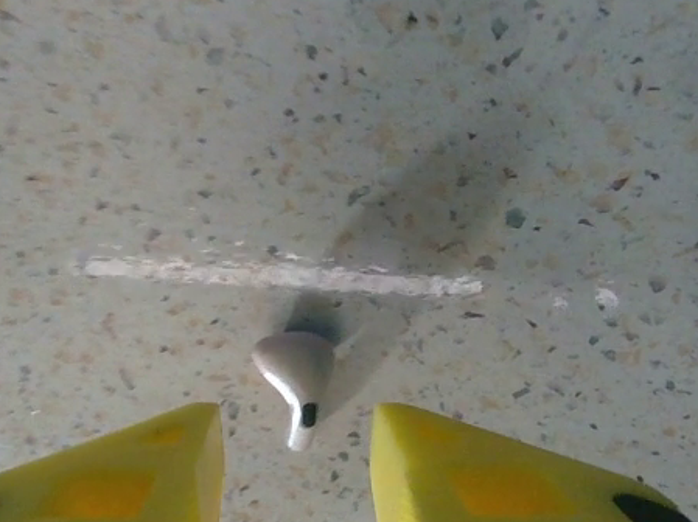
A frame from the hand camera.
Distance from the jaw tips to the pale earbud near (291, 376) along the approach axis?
1.0 inches
